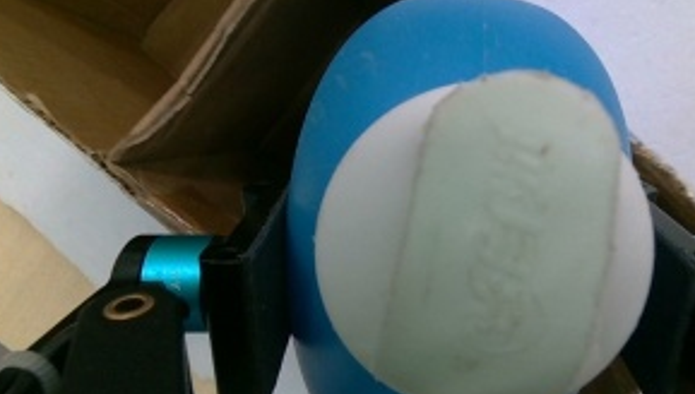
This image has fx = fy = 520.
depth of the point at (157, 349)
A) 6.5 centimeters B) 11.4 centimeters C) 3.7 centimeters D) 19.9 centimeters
A) 6.5 centimeters
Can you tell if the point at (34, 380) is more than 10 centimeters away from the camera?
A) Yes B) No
B) No
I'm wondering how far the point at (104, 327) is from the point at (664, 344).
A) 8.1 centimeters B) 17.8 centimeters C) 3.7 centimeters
A) 8.1 centimeters
